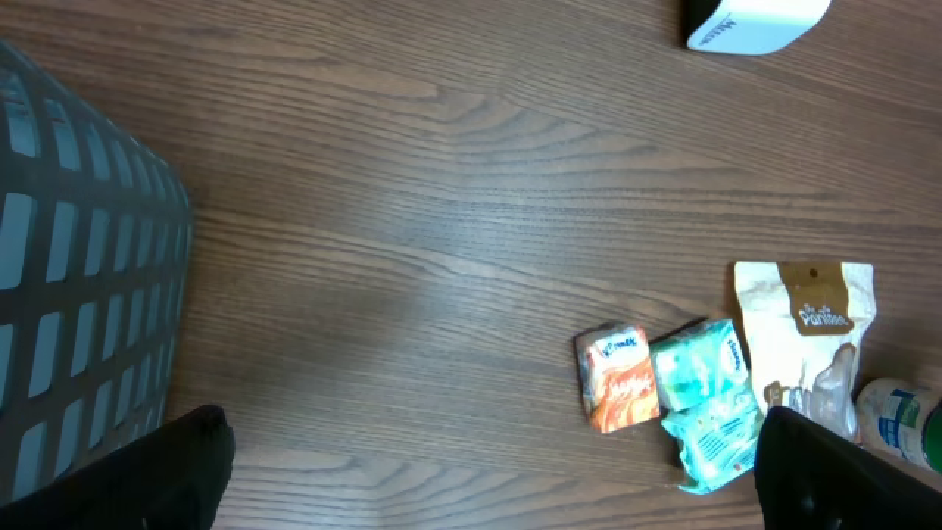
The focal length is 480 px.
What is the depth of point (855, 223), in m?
0.441
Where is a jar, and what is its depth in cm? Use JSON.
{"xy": [898, 407], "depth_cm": 40.7}
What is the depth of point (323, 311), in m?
0.347
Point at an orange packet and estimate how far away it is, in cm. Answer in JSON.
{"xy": [615, 370], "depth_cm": 36.2}
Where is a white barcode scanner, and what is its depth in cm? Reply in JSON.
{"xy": [733, 27], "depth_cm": 36.6}
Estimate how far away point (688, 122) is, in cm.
40.2
